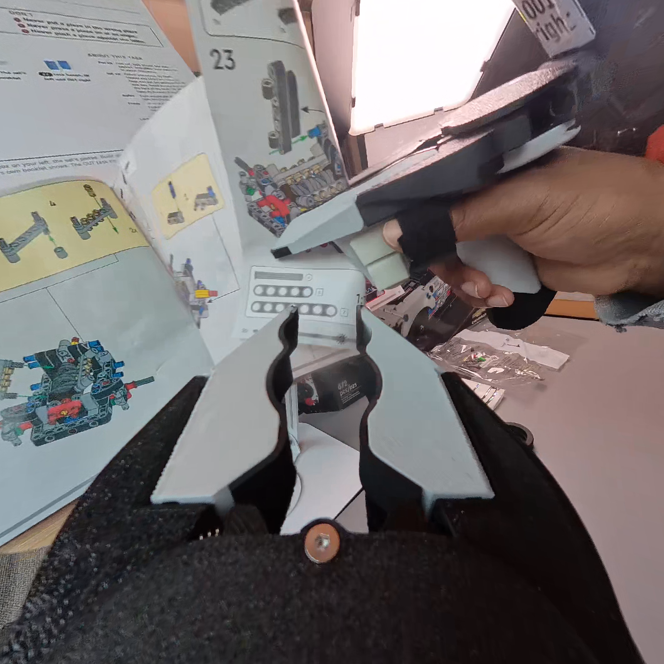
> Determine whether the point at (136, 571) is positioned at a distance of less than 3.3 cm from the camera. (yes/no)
no
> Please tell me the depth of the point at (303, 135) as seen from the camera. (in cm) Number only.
16.6
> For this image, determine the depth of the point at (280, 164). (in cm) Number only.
16.9
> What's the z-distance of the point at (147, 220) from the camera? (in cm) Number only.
24.9
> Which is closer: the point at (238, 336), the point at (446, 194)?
point at (446, 194)
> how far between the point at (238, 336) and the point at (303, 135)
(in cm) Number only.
11.4
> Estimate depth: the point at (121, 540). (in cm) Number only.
5.5
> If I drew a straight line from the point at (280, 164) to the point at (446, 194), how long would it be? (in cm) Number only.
8.9
